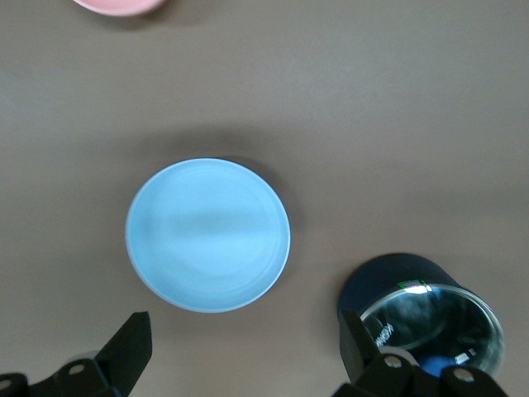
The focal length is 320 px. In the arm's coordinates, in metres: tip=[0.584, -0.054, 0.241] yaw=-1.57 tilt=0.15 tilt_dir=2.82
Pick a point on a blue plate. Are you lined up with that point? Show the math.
Blue plate: at (207, 236)
Spot straight below the gripper: (264, 200)
Gap right in the image ~ -0.072 m
Gap up in the image ~ -0.048 m
Image right, in the arm's axes = (cos(yaw), sin(yaw)) = (cos(-1.57), sin(-1.57)) = (0.001, -1.000)
Image up, in the arm's axes = (-sin(yaw), cos(yaw)) = (1.000, 0.001)
Move = gap right * image right + gap up * image up = -0.072 * (0.001, -1.000) + (-0.048) * (1.000, 0.001) = (-0.048, 0.072) m
New position = tip + move = (0.584, -0.054) + (-0.048, 0.072) = (0.536, 0.018) m
Distance to move = sqrt((-0.048)**2 + 0.072**2) = 0.087 m
Lined up (within 0.02 m)? 0.087 >= 0.02, so no
